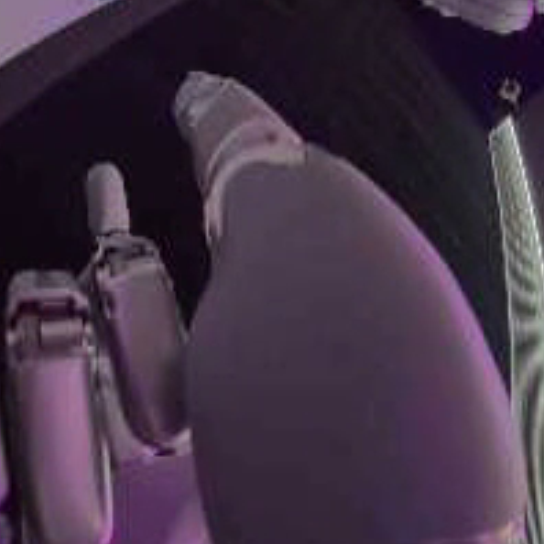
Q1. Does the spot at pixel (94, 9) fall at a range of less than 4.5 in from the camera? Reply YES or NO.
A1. NO

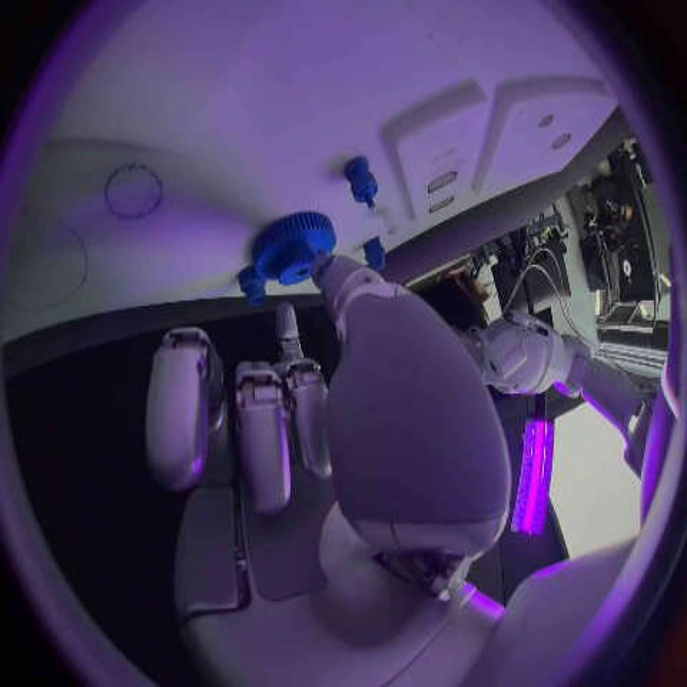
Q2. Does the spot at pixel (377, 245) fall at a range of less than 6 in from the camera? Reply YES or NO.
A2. NO

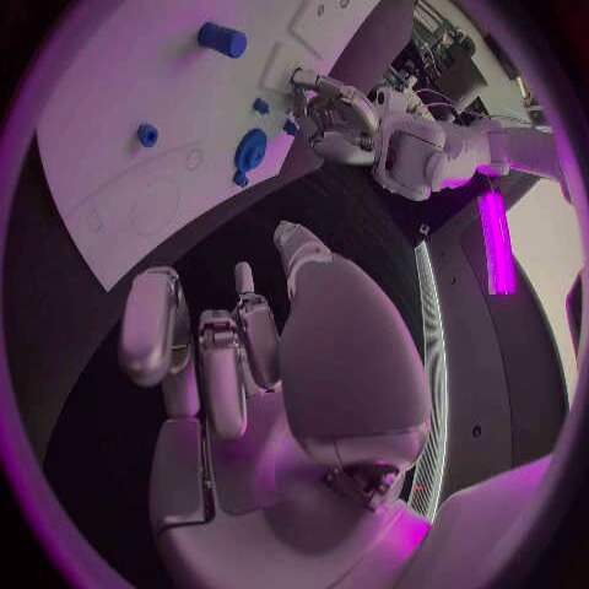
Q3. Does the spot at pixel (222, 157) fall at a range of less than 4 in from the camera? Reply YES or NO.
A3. NO

